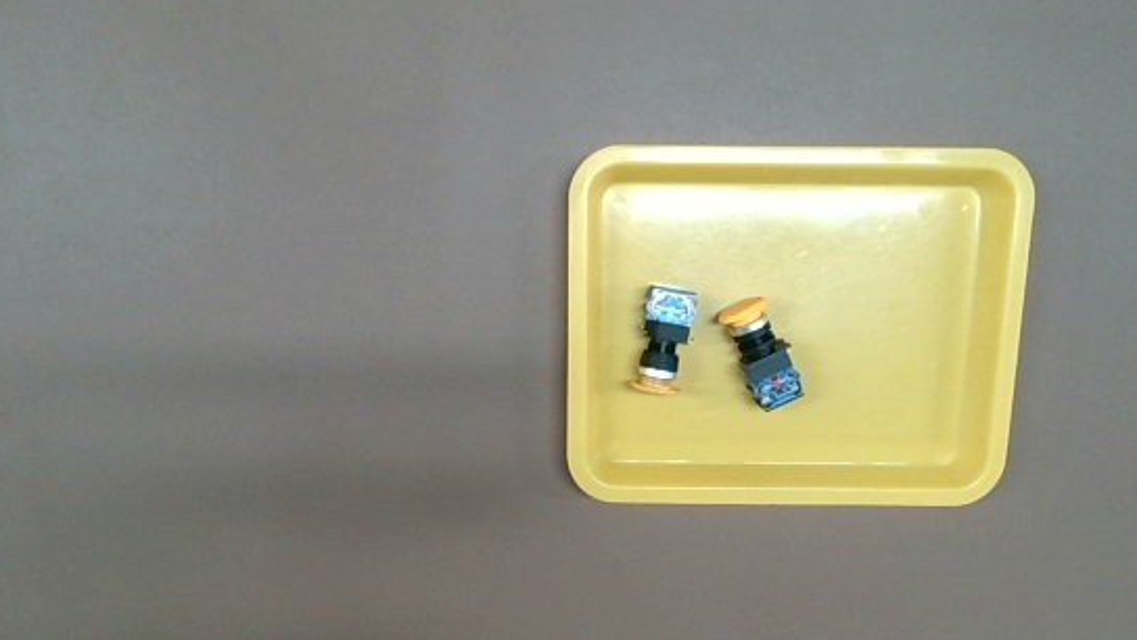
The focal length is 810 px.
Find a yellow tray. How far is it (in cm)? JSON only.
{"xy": [887, 254], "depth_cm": 61.2}
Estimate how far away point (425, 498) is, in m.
0.654
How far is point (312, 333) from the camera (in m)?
0.631
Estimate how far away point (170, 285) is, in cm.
62.6
